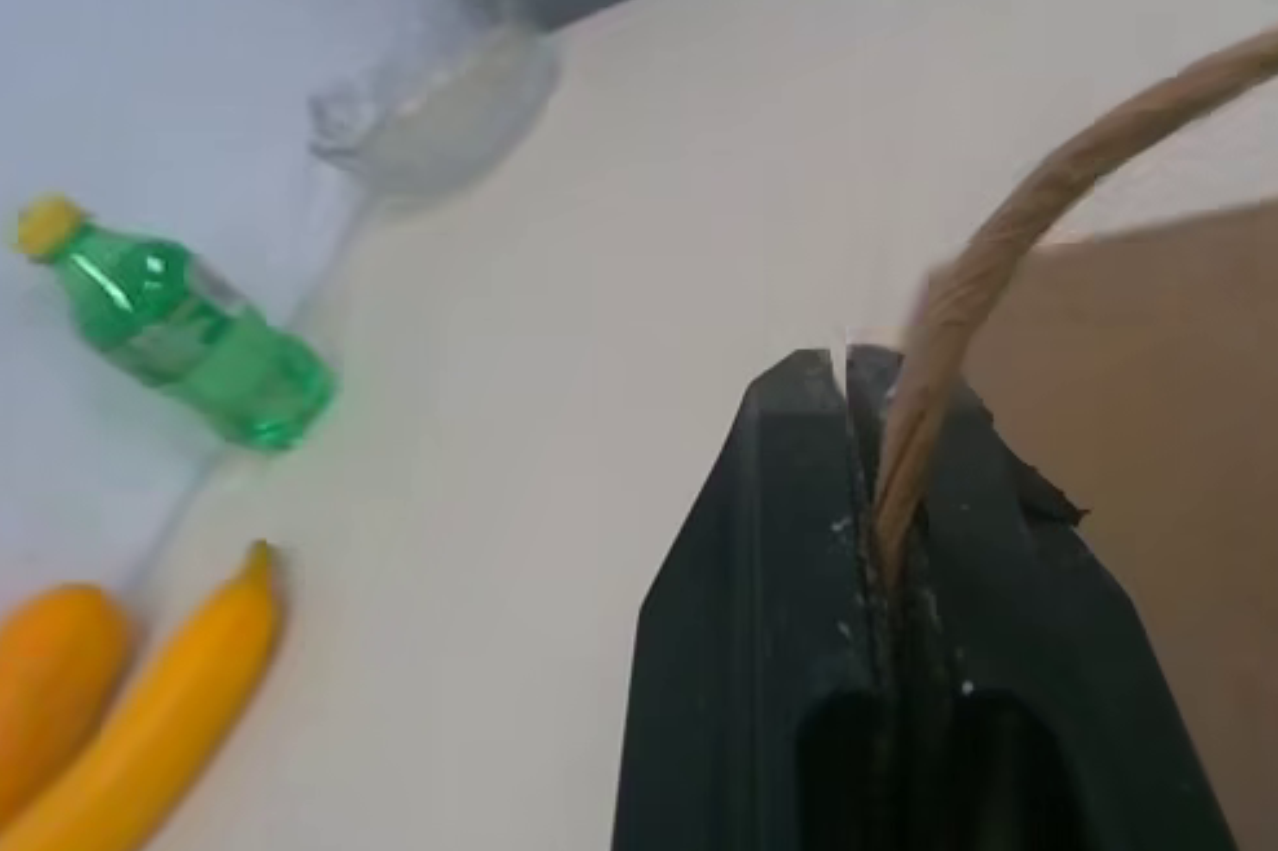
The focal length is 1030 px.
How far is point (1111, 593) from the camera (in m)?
0.062
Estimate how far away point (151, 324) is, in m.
0.461
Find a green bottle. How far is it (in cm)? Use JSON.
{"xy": [156, 311], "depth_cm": 46.1}
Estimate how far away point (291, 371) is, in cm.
51.8
